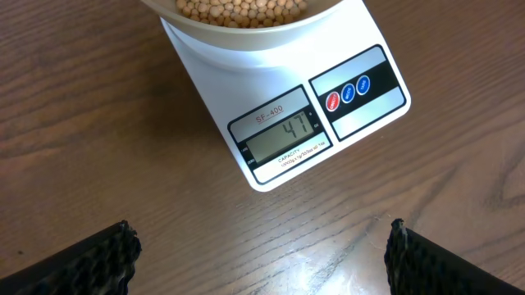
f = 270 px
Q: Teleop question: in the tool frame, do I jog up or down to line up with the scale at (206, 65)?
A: up
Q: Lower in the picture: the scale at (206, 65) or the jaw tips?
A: the jaw tips
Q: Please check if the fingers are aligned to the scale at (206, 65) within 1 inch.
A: no
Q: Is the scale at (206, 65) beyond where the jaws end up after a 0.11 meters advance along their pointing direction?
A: yes
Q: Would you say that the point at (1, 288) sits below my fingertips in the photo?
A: yes
